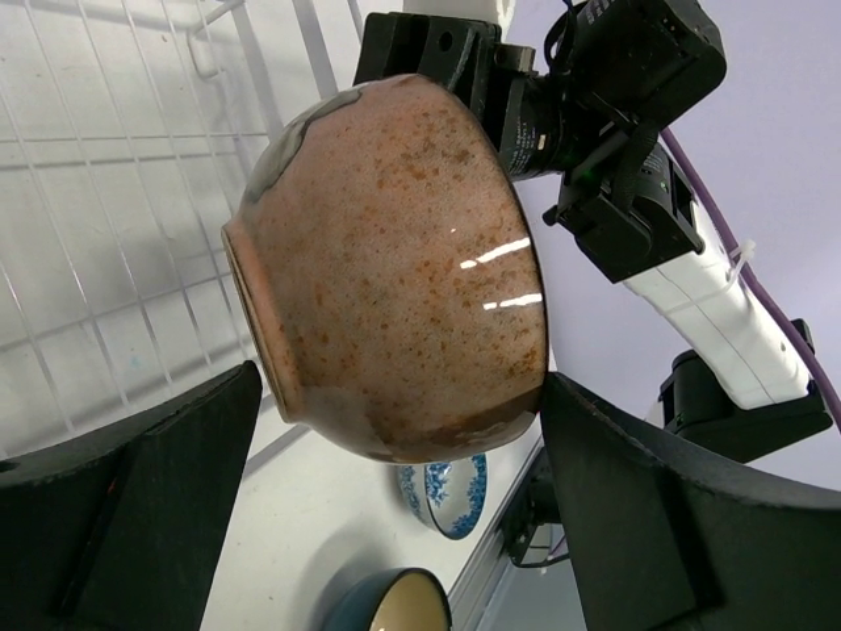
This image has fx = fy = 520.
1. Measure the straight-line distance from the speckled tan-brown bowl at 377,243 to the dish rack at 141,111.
Approximately 292 mm
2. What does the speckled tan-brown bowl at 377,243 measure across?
Approximately 73 mm
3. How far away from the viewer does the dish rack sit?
Approximately 327 mm
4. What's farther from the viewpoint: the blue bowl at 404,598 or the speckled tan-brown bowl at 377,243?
The blue bowl
